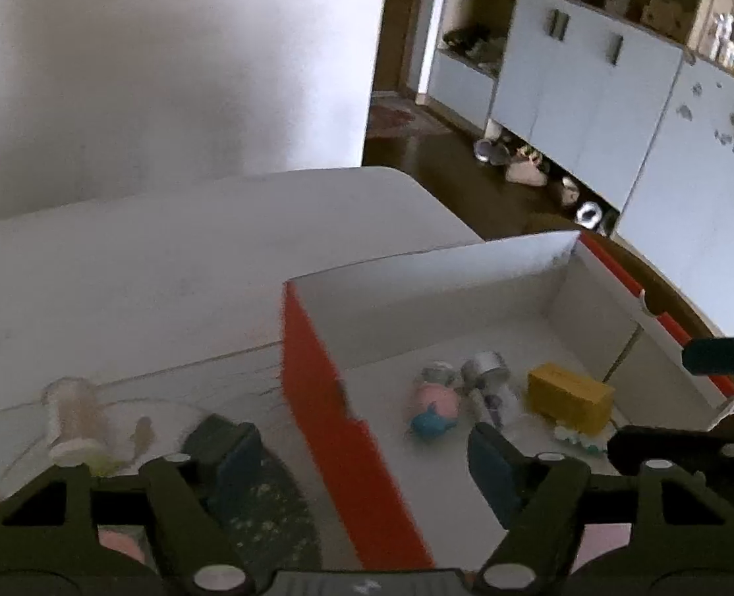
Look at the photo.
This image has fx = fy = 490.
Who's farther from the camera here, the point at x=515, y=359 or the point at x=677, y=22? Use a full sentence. Comparing the point at x=677, y=22 and the point at x=515, y=359, the more distant object is the point at x=677, y=22.
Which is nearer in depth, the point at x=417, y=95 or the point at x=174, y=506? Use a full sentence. Of the point at x=417, y=95 and the point at x=174, y=506, the one in front from the camera's view is the point at x=174, y=506.
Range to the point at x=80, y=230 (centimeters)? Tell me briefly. The point at x=80, y=230 is at a depth of 49.7 cm.
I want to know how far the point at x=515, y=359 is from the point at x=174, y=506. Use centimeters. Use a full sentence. The distance of the point at x=515, y=359 from the point at x=174, y=506 is about 38.9 cm.
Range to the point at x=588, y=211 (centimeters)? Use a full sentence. The range from the camera to the point at x=588, y=211 is 205.1 cm.
